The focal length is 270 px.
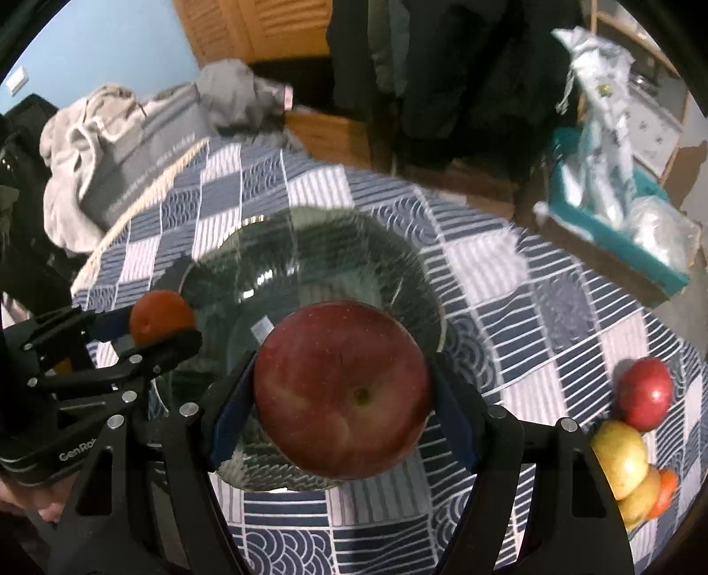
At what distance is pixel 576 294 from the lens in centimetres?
19.3

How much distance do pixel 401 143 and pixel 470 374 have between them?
69.5cm

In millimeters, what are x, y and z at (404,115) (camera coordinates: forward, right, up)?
(416, 112, 309)

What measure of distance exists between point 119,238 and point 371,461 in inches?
19.33

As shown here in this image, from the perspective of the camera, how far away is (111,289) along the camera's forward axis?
0.31m

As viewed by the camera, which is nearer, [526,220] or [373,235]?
[373,235]

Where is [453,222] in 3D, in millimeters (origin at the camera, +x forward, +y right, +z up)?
(249, 109, 62)

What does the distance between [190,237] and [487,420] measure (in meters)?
0.39

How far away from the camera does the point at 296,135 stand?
0.81 m

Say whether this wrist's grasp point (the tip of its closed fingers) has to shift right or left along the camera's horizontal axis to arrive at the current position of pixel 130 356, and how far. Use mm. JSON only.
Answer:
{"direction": "left", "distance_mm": 106}

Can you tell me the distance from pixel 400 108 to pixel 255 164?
0.32 m

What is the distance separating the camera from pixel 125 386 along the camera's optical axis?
0.09m

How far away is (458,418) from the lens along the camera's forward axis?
0.07 meters

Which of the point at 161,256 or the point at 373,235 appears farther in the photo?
the point at 161,256

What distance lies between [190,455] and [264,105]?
0.83 m

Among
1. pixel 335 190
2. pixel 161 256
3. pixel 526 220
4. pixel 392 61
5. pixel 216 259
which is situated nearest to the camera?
pixel 216 259

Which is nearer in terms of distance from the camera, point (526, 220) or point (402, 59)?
point (402, 59)

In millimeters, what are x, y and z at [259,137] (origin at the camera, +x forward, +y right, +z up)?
(720, -252, 455)

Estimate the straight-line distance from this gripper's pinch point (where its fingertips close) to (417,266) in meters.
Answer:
0.10

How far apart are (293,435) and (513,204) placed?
0.65 m

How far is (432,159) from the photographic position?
66.5cm

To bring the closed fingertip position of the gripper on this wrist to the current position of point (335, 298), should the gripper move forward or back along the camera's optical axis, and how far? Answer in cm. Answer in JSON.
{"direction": "forward", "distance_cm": 12.4}

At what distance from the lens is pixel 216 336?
9.72 inches

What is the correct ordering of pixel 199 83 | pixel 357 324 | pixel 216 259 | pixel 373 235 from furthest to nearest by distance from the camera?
pixel 199 83 → pixel 216 259 → pixel 373 235 → pixel 357 324

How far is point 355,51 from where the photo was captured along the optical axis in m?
0.39

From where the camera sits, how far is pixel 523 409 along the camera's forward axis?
16.2 centimetres

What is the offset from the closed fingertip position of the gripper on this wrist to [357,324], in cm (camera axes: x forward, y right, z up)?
(-3.4, 0.4, 2.3)
